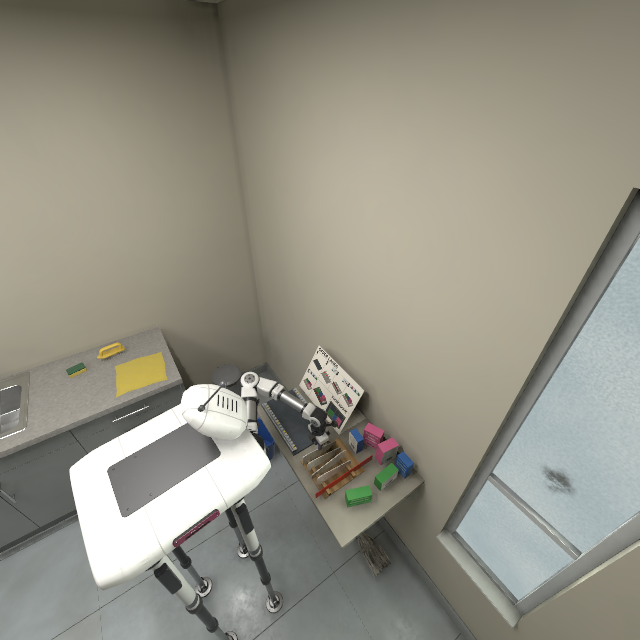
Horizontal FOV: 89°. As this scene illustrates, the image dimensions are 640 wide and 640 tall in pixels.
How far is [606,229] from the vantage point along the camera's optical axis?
674mm

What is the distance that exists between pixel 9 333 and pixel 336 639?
2.524 m

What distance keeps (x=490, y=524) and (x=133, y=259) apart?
7.879 feet

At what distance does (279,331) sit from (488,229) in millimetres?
1936

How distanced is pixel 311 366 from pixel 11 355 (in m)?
1.829

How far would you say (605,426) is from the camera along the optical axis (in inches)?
33.93

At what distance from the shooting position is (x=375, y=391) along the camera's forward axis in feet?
5.505

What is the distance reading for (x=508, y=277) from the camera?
88.3 cm

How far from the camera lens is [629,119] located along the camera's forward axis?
0.593 metres

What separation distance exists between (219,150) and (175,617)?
2.740 metres

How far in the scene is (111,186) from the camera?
6.019 ft

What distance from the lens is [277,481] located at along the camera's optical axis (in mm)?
2413

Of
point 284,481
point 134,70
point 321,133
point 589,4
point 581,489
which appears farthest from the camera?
point 284,481

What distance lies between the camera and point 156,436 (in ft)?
3.543

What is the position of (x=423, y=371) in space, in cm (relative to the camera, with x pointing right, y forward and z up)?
(41.6, 130.9, -20.7)

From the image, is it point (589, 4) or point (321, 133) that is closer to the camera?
point (589, 4)

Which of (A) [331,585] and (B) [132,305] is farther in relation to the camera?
(B) [132,305]

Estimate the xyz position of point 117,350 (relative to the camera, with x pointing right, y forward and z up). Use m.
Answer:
(-1.344, 2.160, -0.202)

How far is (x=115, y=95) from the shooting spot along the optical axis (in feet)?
5.425

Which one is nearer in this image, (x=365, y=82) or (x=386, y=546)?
(x=365, y=82)

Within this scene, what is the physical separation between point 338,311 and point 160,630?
78.14 inches

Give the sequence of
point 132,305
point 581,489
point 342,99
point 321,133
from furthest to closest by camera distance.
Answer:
point 132,305 > point 321,133 > point 342,99 > point 581,489

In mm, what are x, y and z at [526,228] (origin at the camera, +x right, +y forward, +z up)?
(510, 803, 226)
